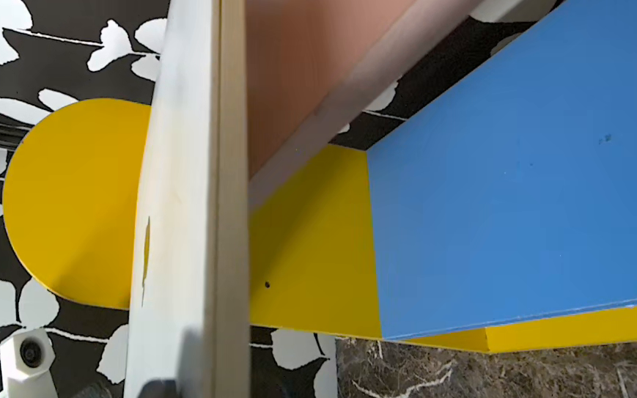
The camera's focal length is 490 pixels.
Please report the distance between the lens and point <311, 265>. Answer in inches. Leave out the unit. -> 21.6
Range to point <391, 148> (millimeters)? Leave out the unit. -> 586
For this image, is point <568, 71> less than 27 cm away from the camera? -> No
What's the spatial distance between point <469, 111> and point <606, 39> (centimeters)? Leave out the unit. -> 12.4
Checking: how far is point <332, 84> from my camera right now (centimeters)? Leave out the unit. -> 12.8
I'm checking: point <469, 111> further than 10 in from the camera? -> Yes
